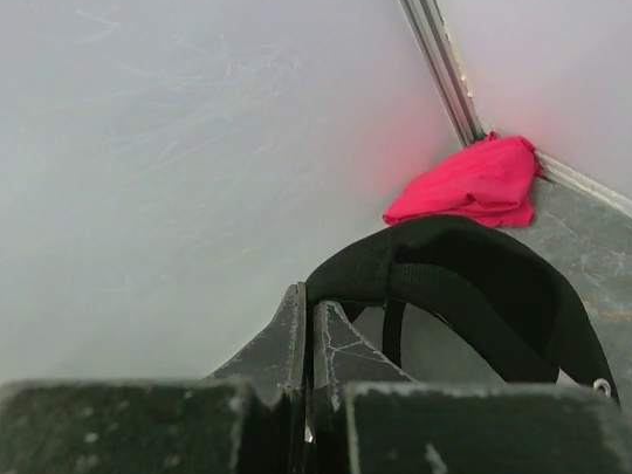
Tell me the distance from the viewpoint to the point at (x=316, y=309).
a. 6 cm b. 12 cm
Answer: b. 12 cm
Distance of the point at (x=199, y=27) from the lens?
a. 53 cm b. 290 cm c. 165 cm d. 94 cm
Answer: a. 53 cm
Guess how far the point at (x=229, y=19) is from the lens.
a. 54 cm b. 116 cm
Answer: a. 54 cm
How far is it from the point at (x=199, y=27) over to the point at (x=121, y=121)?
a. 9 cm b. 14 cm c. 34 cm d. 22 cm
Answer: b. 14 cm
